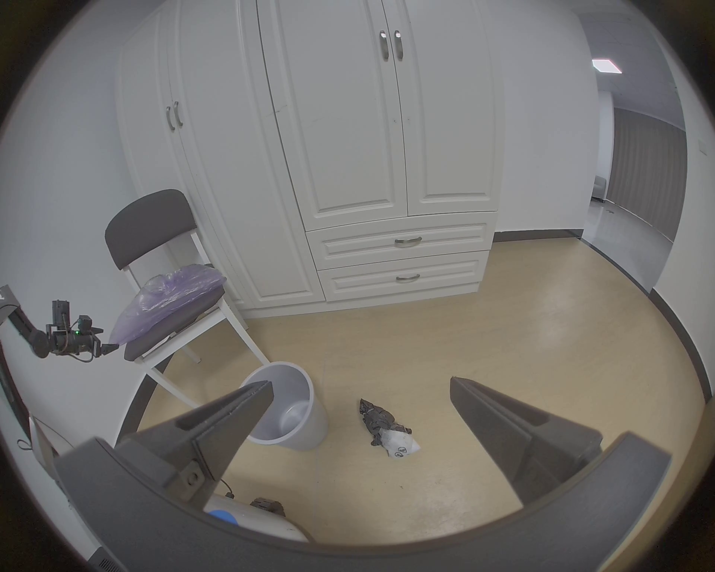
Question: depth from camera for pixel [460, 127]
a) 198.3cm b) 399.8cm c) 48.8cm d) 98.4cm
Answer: c)

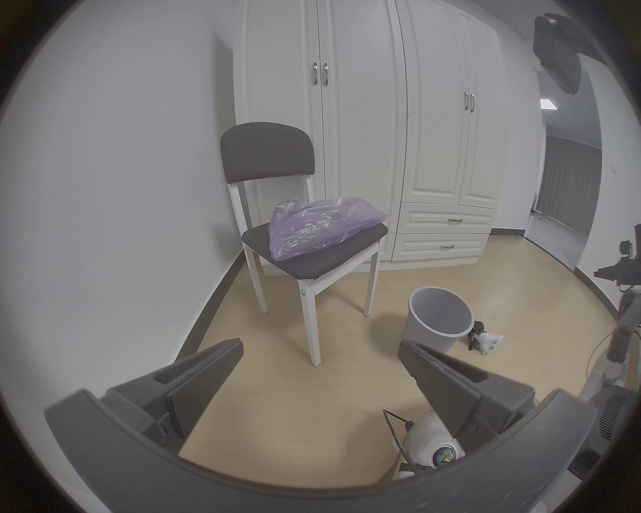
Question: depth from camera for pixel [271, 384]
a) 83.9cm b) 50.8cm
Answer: b)

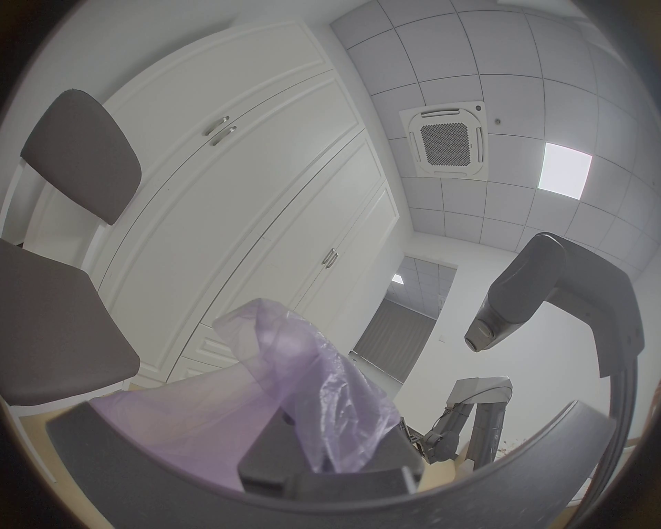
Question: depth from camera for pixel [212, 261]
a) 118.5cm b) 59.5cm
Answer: b)

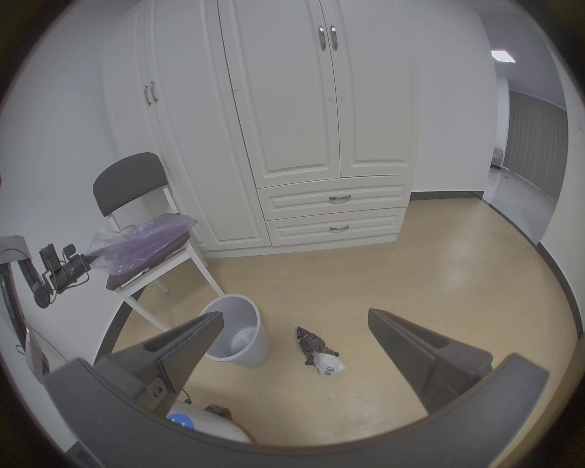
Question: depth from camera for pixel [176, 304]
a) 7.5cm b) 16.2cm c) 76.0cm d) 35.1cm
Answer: c)

